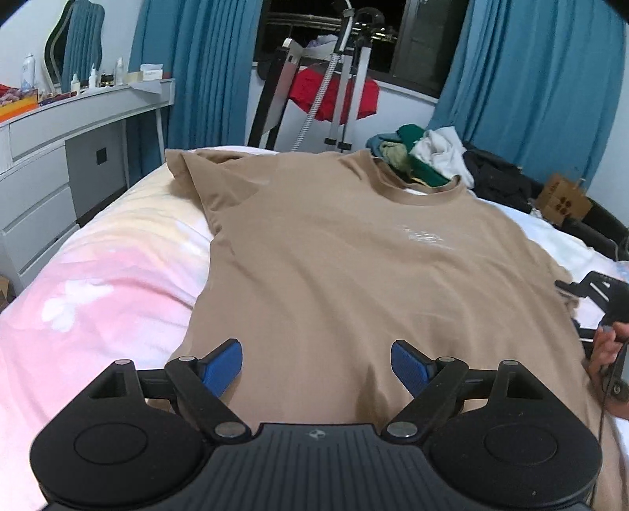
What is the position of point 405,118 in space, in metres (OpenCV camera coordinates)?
(0.489, -0.849, 1.429)

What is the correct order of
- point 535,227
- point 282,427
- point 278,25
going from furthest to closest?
point 278,25 > point 535,227 > point 282,427

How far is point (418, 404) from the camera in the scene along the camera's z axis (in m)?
0.069

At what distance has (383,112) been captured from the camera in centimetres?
144.0

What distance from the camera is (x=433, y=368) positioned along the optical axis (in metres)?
0.096

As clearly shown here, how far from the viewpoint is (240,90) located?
1.463m

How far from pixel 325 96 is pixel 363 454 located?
4.443 feet

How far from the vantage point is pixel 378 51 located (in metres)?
1.419

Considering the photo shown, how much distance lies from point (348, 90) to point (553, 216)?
129.0 centimetres

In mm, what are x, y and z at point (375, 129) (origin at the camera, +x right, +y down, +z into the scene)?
(320, -794, 1500)

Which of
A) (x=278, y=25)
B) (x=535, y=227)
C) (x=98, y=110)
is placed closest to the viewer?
(x=535, y=227)

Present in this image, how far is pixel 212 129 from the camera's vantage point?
1.597 m

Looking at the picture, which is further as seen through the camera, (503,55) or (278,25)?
(278,25)

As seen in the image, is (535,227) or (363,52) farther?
(363,52)

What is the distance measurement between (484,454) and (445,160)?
47.94 inches

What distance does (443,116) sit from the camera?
1317 millimetres

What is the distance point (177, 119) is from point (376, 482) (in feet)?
6.597

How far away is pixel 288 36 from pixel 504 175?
1.635 m

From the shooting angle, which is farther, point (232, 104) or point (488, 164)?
point (232, 104)

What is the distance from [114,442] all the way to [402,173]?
1.367 metres

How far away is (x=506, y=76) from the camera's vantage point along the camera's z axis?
1.042 meters

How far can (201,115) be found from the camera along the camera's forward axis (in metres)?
1.557

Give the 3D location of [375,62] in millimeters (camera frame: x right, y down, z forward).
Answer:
(352, -1294, 1457)
